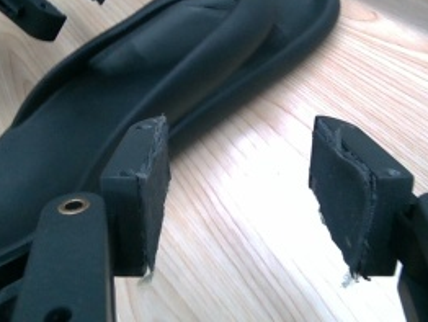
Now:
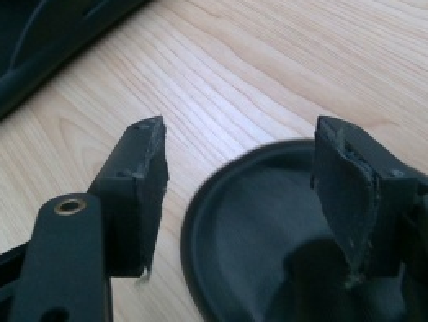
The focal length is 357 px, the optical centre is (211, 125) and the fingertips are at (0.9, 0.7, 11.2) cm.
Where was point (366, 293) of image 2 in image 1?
out of view
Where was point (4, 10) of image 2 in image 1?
[67, 106]
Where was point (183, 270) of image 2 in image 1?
out of view
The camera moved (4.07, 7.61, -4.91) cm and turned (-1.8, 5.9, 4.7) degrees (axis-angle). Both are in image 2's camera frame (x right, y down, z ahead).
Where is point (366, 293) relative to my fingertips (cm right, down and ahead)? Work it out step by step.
Same point in image 1: out of view, so can't triangulate
Estimated depth ≈ 12.7 cm
Right of the camera = (x - centre x) · depth / focal length = (366 - 211) · 12.7 / 357 = 5.5 cm
Down from the camera = (y - centre y) · depth / focal length = (293 - 125) · 12.7 / 357 = 6.0 cm
Offset = (right, down, depth) - fingertips = (5.5, 6.0, 12.7) - (0.9, 0.7, 11.2) = (4.6, 5.3, 1.5) cm
Would closing now pinch that exact spot? no
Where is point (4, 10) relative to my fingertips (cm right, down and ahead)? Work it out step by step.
Same point in image 1: (67, 106)
Lens distortion: small
Without the rotation = (67, 106) rotated by (1.8, -5.9, -4.7) degrees = (20, 108)
Parallax in y = 108 - 10 = 98 px
Pixels from centre = 108 - 125 = -17 px
Depth = (focal length · move down - pixels from centre · move ahead) / parallax = (357 · 7.61 - (-17) · (-4.91)) / 98 = (2716.77 - 83.47) / 98 = 2633.3 / 98 = 26.9 cm
Right of the camera ≈ -15.8 cm
Down from the camera ≈ -8.8 cm
Offset = (right, down, depth) - fingertips = (-15.8, -8.8, 26.9) - (0.9, 0.7, 11.2) = (-16.7, -9.5, 15.7) cm
Would closing now pinch that exact spot? no
